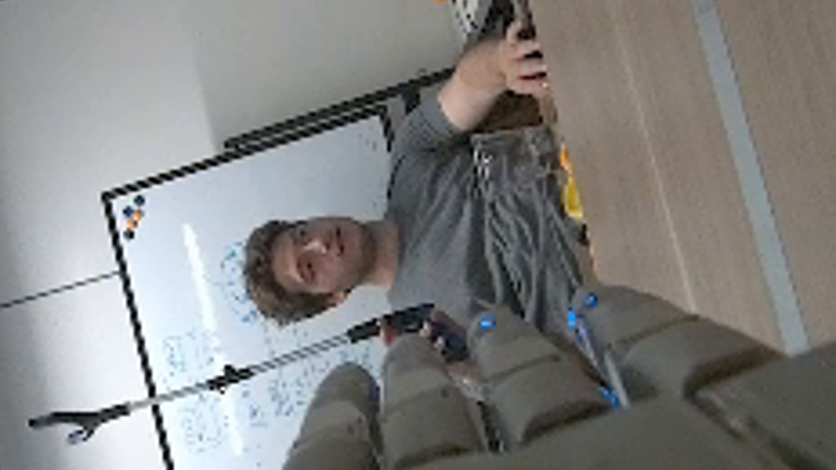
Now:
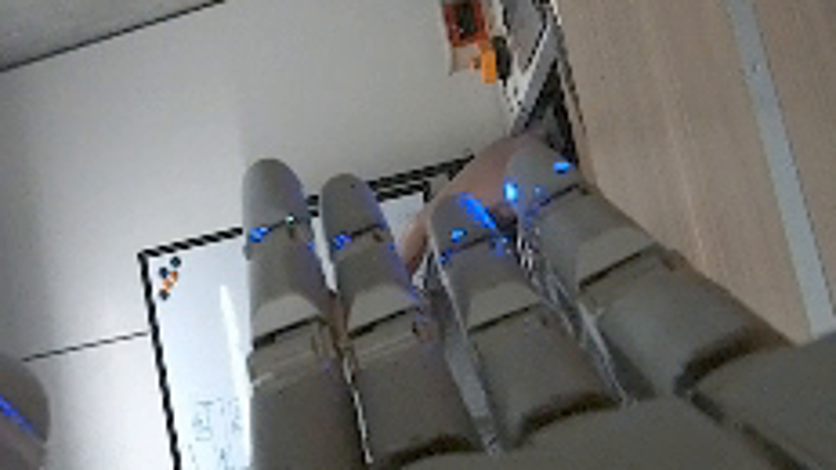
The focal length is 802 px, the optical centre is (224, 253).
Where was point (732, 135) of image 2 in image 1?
[666, 5]
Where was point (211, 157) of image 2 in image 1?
[168, 94]
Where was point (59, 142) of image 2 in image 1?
[13, 88]
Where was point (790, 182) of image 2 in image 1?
[716, 39]
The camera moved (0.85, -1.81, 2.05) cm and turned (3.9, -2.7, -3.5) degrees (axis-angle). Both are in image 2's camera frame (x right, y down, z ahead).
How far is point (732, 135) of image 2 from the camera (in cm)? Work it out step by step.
Same point in image 1: (666, 5)
Lens distortion: small, but non-square pixels can throw off triangulation
Depth ≈ 29.3 cm
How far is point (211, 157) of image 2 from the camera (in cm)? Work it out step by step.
Same point in image 1: (168, 94)
Lens distortion: small, but non-square pixels can throw off triangulation
Depth ≈ 253.1 cm
